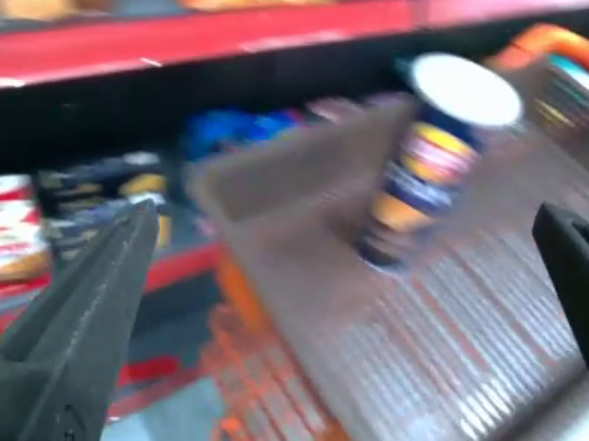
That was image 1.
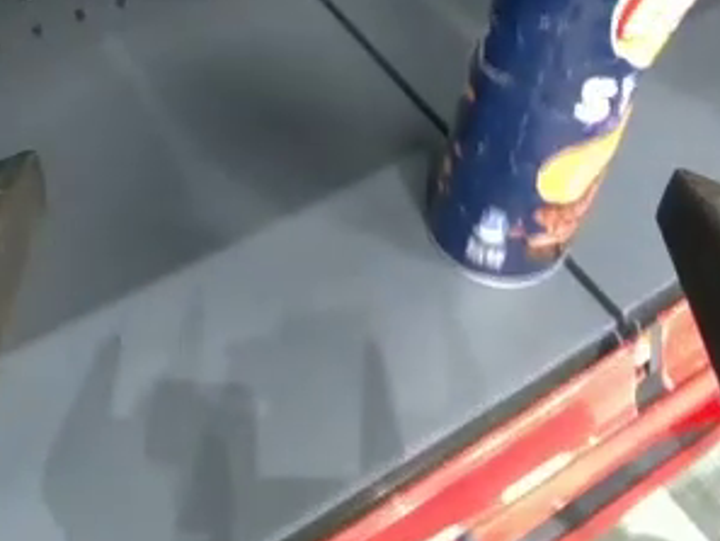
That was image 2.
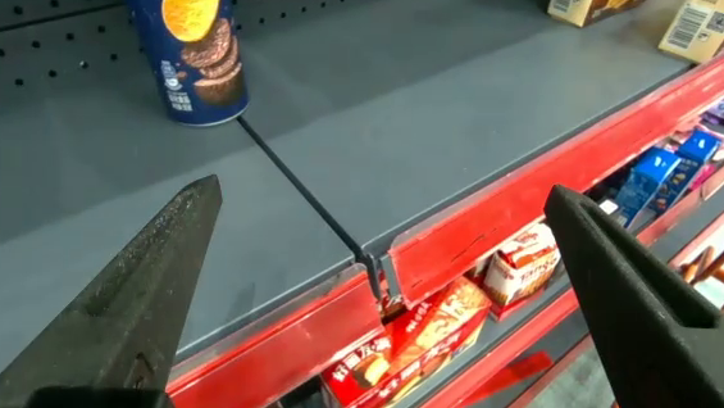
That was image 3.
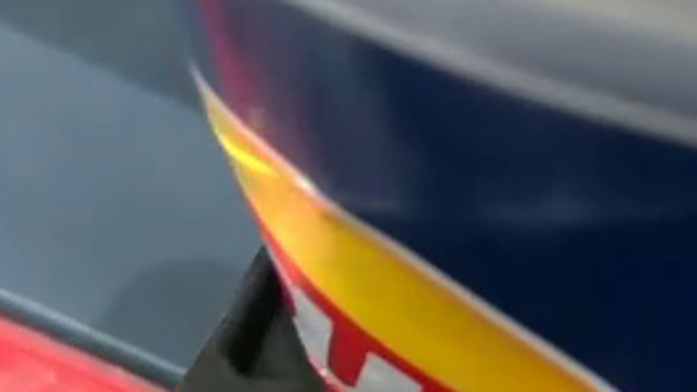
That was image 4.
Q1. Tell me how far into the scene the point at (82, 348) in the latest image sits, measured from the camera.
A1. Maybe 12.8 inches.

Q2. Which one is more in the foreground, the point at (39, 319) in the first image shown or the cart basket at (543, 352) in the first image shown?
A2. Going with the point at (39, 319) in the first image shown.

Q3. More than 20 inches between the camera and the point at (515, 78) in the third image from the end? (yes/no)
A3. No

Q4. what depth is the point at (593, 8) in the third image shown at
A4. Looks like 16.5 inches.

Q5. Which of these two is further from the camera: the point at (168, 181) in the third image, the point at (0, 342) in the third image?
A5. The point at (168, 181) in the third image is farther.

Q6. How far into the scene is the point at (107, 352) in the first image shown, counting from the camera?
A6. 3.6 inches or so.

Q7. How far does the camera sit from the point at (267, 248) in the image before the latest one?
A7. Around 8.6 inches.

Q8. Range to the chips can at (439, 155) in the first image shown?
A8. It's about 14.3 inches away.

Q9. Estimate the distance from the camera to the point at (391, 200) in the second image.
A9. Around 14.7 inches.

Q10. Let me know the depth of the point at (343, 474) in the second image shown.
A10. Estimated at 11.9 inches.

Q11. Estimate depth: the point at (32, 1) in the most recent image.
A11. 16.2 inches, roughly.

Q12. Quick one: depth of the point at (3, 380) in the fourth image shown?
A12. Looks like 13.0 inches.

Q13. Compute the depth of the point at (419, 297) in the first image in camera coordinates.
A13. Depth: 18.6 inches.

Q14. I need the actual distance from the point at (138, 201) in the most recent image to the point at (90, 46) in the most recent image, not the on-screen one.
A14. They're about 3.4 inches apart.

